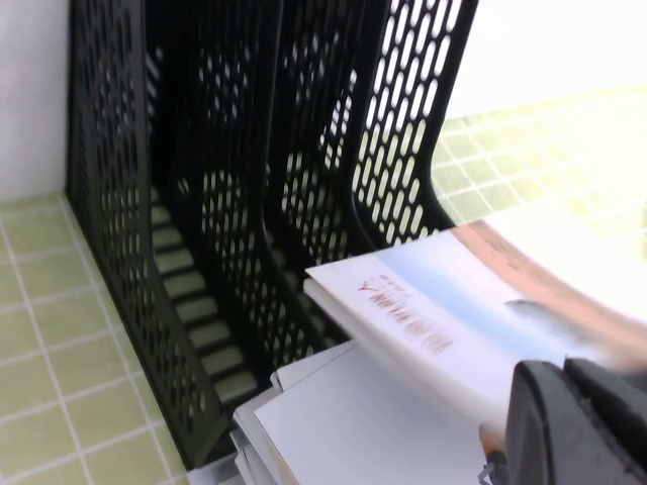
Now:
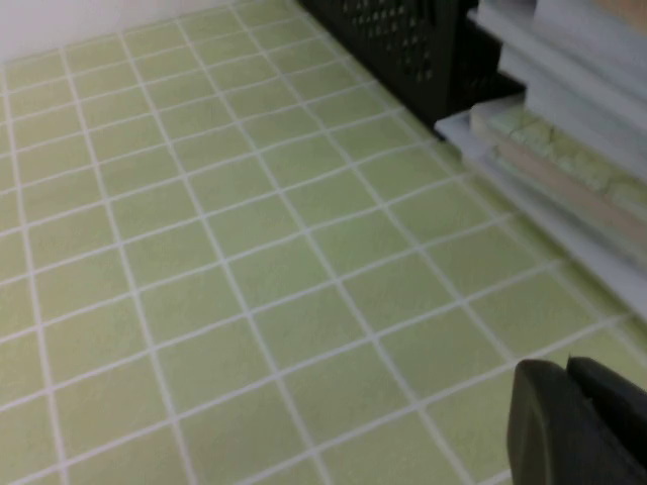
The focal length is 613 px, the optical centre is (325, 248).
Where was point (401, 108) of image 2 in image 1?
[161, 422]
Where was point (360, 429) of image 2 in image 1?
out of view
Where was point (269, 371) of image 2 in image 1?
out of view
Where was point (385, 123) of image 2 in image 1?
[142, 445]
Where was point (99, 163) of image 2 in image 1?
out of view
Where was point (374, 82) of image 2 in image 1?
[141, 375]
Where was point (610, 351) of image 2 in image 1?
out of view
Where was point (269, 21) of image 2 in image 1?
[41, 248]
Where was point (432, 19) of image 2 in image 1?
[198, 410]
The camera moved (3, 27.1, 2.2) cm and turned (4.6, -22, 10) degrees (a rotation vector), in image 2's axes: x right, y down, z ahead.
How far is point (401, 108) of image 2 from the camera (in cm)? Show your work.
In image 1: (161, 422)
Lens distortion: small
With the camera's turn undone = (161, 422) rotated by (-4.6, 22, -10) degrees = (436, 479)
Parallax in y = 479 - 108 = 371 px
Pixels from centre = 479 - 248 = 231 px
Depth = (focal length × move down - pixels from centre × move ahead) / parallax = (613 × 27.1 - 231 × 2.2) / 371 = (16612.3 - 508.2) / 371 = 16104.1 / 371 = 43.4 cm
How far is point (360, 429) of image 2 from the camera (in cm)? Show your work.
In image 1: out of view, so can't triangulate
Depth ≈ 26.2 cm
